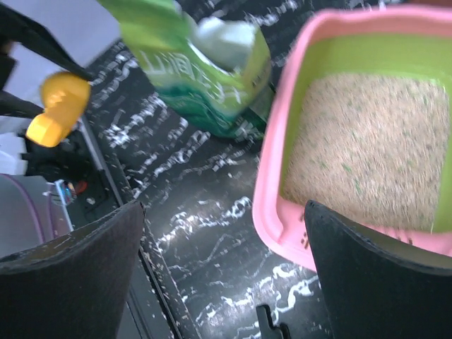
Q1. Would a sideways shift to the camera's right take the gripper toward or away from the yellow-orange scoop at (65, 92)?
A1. Away from

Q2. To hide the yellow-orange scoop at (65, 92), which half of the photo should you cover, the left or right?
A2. Left

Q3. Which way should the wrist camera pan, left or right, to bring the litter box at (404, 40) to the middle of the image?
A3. Right

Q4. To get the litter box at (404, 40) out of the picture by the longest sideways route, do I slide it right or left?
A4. Left

